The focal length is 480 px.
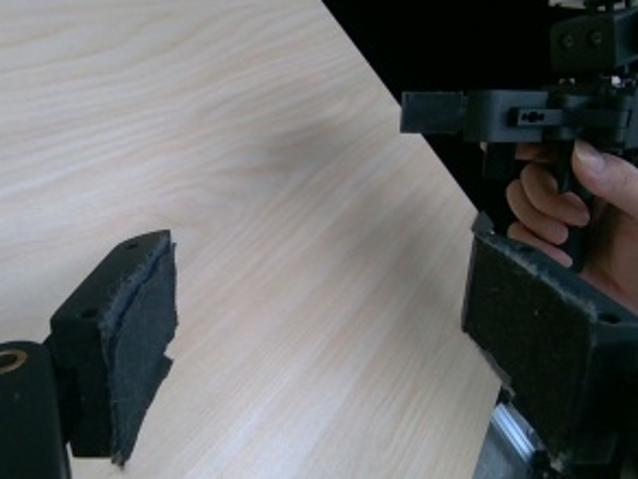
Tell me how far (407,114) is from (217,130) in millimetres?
120

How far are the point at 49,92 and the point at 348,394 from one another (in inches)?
9.18

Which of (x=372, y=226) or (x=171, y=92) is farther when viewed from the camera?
(x=372, y=226)

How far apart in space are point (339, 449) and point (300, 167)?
0.189 metres

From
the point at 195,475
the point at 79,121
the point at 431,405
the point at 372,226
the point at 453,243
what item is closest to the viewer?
the point at 195,475

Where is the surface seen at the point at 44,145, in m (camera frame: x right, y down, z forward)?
(-0.132, -0.045, 0.218)

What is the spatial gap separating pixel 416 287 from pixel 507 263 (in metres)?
0.300

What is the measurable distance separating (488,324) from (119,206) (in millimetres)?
197

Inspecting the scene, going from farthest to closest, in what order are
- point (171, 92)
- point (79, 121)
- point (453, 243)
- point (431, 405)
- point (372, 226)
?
point (453, 243) → point (372, 226) → point (431, 405) → point (171, 92) → point (79, 121)

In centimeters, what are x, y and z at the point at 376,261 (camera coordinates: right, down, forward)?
(4.2, 1.6, 35.8)

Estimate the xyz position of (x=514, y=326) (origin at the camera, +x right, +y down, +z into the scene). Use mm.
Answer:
(32, 14, 81)

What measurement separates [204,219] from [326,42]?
0.275 metres

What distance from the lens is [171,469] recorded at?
19.6cm

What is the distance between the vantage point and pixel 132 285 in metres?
0.070

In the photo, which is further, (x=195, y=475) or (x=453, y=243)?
(x=453, y=243)

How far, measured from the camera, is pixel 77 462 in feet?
0.568

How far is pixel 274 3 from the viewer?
42.6cm

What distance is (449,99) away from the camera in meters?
0.283

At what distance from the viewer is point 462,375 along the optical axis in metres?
0.366

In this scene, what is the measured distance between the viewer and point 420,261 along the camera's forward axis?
0.397 metres

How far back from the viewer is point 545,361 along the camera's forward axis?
0.242 ft

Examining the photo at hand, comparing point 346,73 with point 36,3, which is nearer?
point 36,3

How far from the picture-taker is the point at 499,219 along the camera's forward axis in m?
0.528
